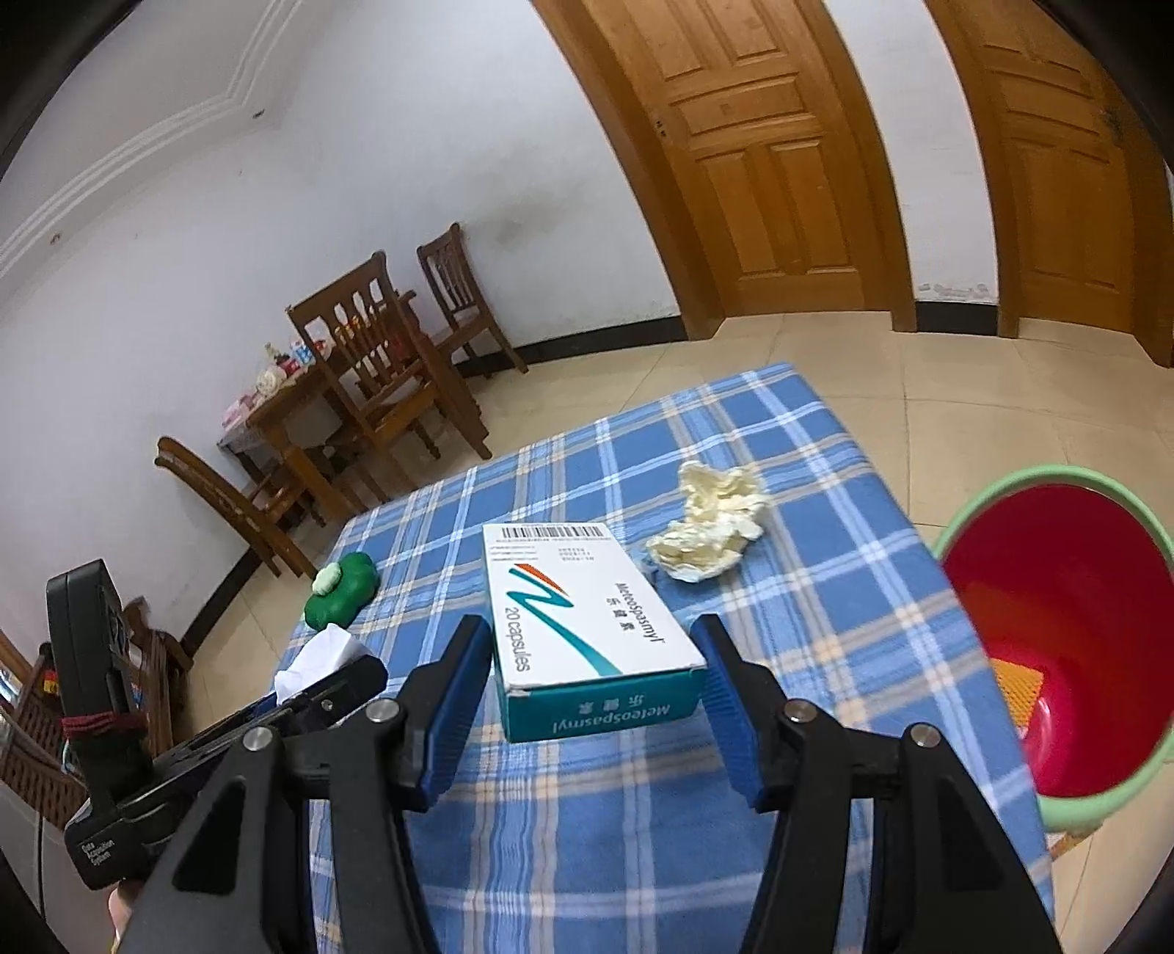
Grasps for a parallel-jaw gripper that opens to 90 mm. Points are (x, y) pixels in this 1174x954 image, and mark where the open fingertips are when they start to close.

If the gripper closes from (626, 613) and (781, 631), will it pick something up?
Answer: No

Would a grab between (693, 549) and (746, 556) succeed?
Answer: No

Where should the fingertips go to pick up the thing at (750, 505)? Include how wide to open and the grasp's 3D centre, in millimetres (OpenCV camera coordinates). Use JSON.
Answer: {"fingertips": [[676, 498], [772, 558]], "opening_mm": 86, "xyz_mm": [80, 9, 263]}

